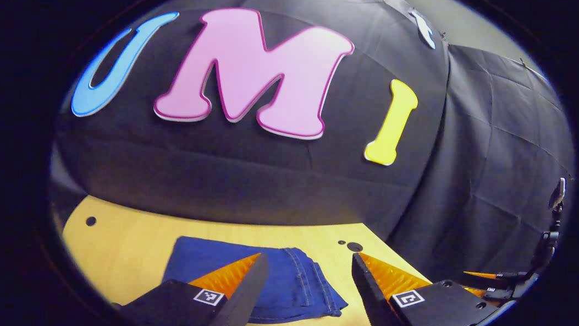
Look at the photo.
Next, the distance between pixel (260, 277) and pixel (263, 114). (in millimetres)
Approx. 315 millimetres.

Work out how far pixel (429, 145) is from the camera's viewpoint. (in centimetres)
Approx. 55 centimetres.

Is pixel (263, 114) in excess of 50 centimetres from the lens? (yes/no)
No.

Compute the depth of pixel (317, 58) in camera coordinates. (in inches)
Approx. 12 inches.

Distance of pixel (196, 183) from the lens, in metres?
Approx. 0.37 metres.

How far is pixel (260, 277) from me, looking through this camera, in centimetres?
Approx. 11 centimetres.

